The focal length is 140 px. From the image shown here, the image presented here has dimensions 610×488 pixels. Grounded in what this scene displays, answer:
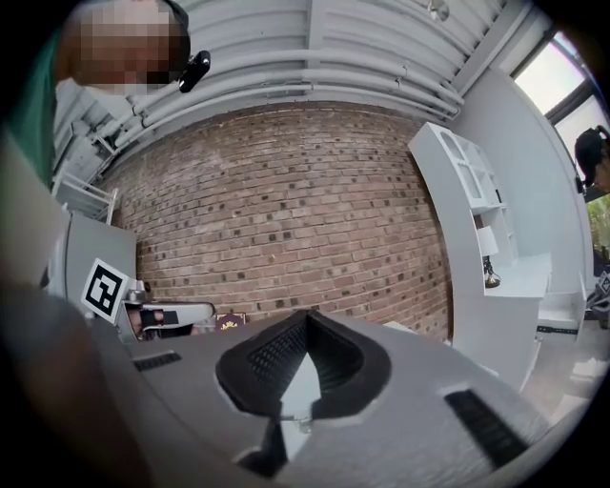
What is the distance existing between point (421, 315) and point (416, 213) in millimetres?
697

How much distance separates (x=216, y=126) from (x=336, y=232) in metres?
1.319

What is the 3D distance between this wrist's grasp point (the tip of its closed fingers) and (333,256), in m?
0.683

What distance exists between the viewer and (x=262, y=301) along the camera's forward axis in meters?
0.706

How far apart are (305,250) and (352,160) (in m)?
0.698

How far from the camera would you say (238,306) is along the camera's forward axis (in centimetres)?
69.2

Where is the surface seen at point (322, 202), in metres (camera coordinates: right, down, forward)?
(0.090, -0.220, 0.826)

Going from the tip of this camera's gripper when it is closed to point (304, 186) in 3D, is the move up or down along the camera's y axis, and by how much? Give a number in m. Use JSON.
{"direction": "up", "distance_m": 0.378}

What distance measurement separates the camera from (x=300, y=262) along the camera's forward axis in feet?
2.483

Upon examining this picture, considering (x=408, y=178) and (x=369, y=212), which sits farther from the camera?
(x=408, y=178)

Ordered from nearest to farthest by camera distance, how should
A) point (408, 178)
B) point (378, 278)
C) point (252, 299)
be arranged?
point (252, 299)
point (378, 278)
point (408, 178)

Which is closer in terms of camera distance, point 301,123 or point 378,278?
point 378,278

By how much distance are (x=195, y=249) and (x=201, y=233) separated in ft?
0.338

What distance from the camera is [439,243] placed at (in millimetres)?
836

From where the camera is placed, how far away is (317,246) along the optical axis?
2.552 feet

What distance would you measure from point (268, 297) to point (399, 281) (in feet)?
2.531

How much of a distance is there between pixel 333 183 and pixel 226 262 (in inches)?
30.88

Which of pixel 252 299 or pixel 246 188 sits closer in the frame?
pixel 252 299

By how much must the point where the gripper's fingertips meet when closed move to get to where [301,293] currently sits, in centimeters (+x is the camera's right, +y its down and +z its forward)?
(-2.2, 22.7, 62.1)

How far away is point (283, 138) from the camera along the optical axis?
904 mm

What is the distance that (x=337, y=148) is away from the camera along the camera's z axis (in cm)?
91.4

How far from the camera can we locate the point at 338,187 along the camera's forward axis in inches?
33.57

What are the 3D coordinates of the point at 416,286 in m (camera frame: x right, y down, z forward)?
(0.696, 0.298, 0.769)

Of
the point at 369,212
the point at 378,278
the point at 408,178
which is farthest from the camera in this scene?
the point at 408,178

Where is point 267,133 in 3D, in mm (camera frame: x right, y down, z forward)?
(-297, -789, 907)

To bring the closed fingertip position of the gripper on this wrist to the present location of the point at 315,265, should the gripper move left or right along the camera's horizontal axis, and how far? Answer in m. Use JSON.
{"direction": "right", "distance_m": 0.048}

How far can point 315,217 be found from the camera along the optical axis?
806mm
